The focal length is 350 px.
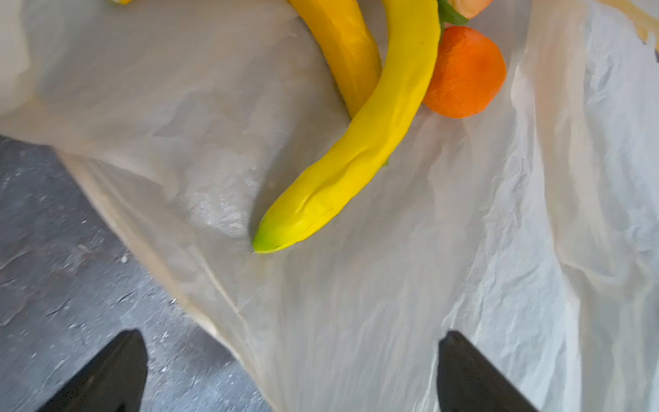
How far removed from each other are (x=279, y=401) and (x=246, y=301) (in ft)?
0.24

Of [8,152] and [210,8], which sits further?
[210,8]

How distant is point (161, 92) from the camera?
16.8cm

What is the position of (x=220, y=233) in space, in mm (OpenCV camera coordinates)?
(-64, 14, 202)

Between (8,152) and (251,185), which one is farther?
(251,185)

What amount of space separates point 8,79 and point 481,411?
19.8 cm

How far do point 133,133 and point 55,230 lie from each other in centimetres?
5.5

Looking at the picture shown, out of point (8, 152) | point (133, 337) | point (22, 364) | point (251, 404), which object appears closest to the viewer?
point (133, 337)

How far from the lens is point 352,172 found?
0.19 metres

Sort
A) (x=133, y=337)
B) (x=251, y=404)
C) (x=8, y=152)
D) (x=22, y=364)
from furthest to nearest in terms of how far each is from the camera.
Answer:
(x=251, y=404) > (x=22, y=364) > (x=8, y=152) > (x=133, y=337)

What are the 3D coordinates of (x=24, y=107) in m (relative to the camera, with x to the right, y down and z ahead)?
(-0.136, -0.040, 0.137)

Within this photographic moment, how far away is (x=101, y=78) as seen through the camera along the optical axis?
0.498ft

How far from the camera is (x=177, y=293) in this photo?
7.67 inches

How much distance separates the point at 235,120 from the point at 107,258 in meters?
0.09

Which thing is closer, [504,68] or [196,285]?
[196,285]

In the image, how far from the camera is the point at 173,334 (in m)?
0.20

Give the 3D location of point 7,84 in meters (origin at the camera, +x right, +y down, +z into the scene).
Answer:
(-0.140, -0.049, 0.132)

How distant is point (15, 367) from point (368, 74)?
0.23 metres

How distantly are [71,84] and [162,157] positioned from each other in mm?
52

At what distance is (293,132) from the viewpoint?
8.44 inches

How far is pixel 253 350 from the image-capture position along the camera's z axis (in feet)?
0.75

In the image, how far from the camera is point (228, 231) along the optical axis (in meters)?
0.20

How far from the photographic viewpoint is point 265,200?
8.38 inches
